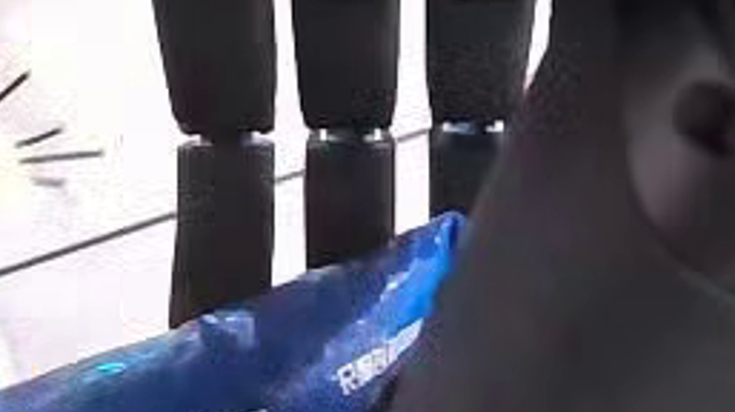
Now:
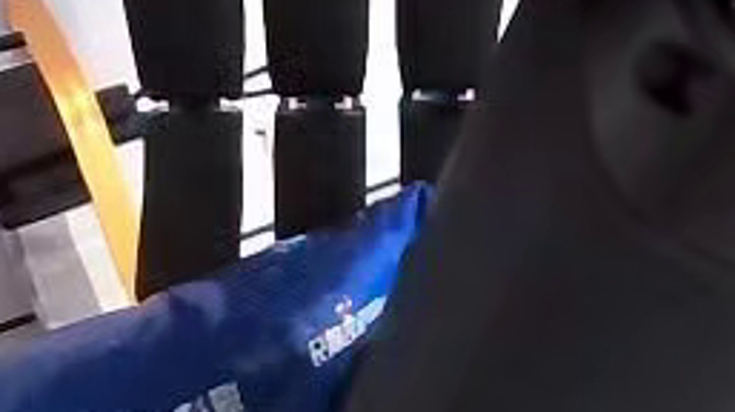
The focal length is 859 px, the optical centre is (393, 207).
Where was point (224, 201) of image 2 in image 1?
on the gripper
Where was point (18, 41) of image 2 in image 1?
moved
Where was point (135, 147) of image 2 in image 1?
moved
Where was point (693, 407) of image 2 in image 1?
on the gripper
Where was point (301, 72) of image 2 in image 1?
on the gripper
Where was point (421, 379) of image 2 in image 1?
on the gripper
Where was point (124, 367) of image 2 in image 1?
on the gripper
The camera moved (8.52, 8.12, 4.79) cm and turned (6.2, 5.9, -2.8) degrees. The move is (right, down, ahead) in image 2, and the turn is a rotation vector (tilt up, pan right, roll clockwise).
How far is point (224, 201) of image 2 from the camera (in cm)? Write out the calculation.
Match in image 1: it moves with the camera, so can't triangulate
Depth by eye ≈ 5.8 cm
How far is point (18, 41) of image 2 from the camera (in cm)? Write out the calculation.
Match in image 1: it moved, so can't triangulate
Depth by eye ≈ 5.1 cm
